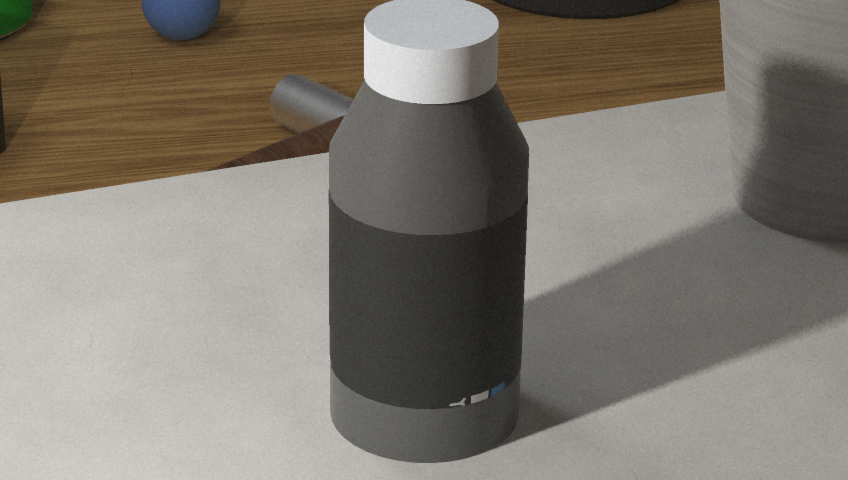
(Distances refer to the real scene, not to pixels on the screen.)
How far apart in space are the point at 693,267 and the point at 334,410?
0.407 ft

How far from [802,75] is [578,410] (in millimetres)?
117

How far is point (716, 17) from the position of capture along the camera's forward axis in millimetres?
1370

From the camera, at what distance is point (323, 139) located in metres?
1.17

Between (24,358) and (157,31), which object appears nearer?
(24,358)

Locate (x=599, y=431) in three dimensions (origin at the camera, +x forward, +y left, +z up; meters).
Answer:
(0.585, -0.042, -0.046)

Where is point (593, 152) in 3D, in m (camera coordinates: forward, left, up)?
(0.717, -0.050, 0.026)

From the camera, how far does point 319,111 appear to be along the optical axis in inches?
47.44

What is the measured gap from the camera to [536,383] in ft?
1.98

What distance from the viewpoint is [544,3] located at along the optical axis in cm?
136.1

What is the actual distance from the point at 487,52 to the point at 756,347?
5.07 inches

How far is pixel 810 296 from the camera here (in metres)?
0.64

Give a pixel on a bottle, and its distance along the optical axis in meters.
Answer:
(427,240), 0.543 meters

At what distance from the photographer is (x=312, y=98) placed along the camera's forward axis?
1.21 meters

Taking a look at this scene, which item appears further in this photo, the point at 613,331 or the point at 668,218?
the point at 668,218

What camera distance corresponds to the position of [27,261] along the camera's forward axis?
654 mm

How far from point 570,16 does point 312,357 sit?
77.3 cm

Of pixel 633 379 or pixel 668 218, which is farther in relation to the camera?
pixel 668 218
